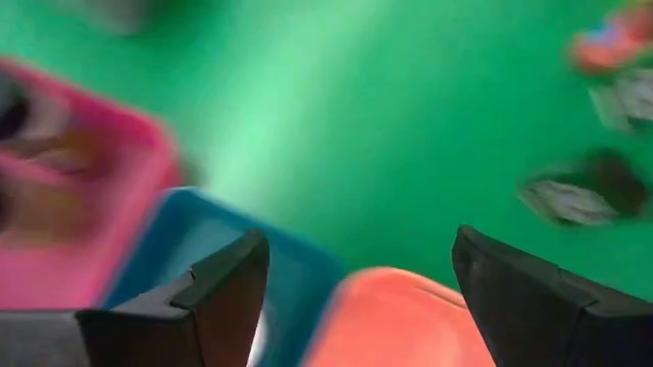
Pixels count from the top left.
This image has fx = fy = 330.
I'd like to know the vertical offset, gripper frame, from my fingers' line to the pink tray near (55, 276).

0.087 m down

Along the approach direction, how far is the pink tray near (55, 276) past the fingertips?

0.103 m

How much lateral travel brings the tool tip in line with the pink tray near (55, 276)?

0.209 m left

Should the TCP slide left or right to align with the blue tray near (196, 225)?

Left

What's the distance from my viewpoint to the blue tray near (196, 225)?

0.261 m

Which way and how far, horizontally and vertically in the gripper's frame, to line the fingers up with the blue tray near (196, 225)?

0.116 m left / 0.063 m down

